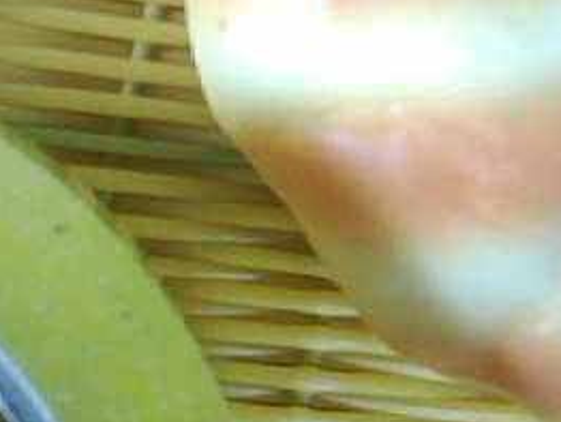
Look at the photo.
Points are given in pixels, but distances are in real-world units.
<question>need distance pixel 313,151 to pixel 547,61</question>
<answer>~24 mm.</answer>
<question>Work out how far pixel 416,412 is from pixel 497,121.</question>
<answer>~54 mm.</answer>
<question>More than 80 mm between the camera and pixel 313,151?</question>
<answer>Yes.</answer>
